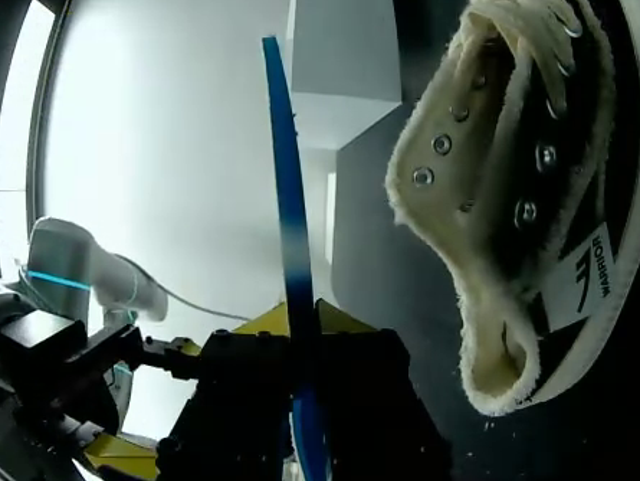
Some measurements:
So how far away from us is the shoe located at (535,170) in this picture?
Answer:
0.070 m
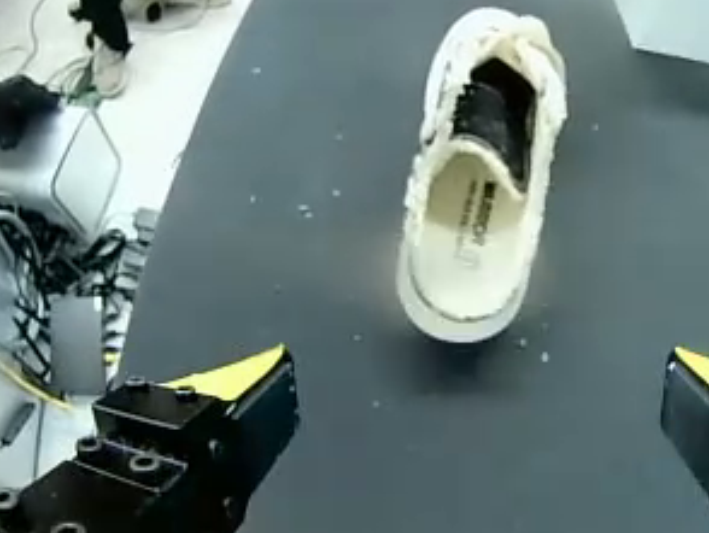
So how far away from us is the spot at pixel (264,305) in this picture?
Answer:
0.315 m
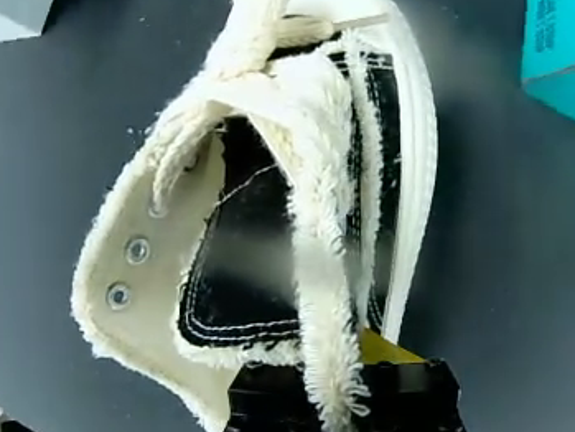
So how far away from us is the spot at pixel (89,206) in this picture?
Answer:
0.213 m
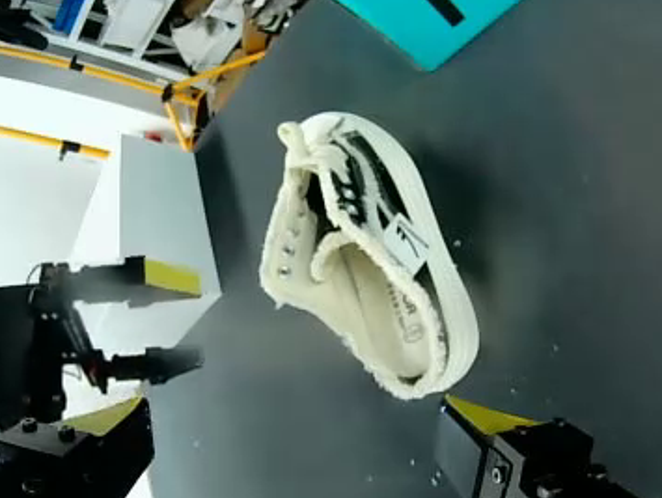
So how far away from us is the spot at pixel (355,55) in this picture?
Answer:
0.397 m
